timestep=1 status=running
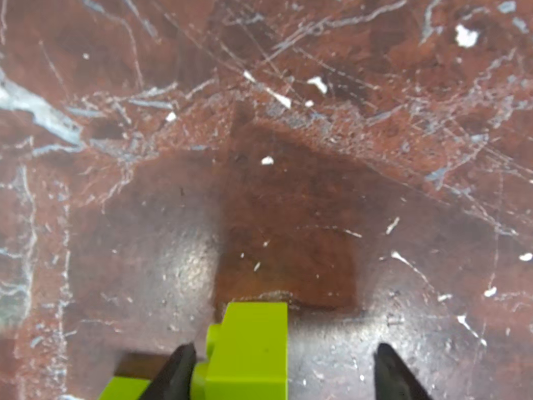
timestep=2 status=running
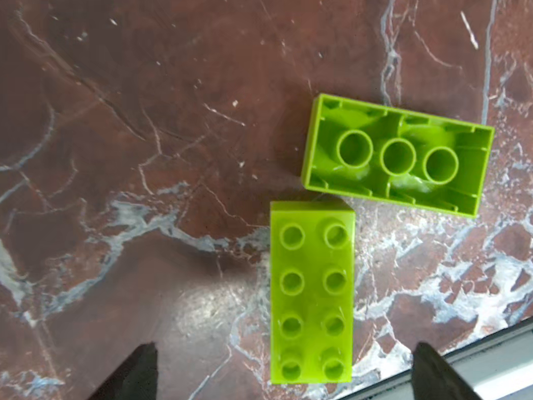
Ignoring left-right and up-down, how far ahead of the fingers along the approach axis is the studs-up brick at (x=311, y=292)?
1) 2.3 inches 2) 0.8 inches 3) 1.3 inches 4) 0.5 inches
3) 1.3 inches

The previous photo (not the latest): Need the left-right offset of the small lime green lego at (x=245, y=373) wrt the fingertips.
left 0.3 inches

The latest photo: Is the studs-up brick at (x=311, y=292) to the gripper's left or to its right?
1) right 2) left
1) right

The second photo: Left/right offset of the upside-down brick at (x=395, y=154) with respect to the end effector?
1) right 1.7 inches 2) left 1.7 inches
1) right 1.7 inches

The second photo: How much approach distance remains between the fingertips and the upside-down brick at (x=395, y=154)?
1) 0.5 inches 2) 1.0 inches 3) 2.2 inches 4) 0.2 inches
3) 2.2 inches

